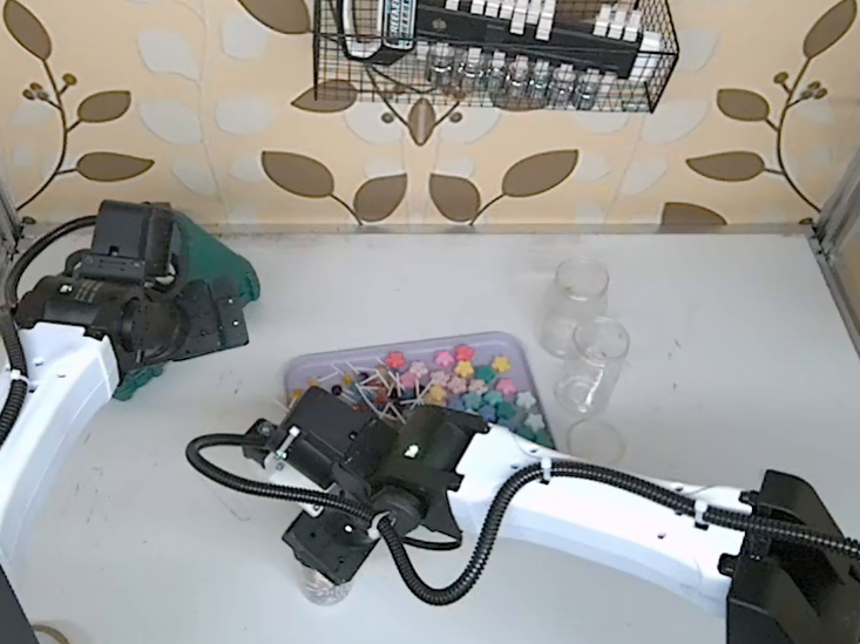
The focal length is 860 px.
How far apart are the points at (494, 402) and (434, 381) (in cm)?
7.6
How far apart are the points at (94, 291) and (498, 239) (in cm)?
71.8
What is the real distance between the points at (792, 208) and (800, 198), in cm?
1.7
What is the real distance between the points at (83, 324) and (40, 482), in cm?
11.3
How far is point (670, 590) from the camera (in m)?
0.514
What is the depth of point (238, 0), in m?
0.997
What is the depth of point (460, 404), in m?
1.030
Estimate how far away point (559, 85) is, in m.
0.890
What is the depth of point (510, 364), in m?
1.076
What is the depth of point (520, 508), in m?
0.543
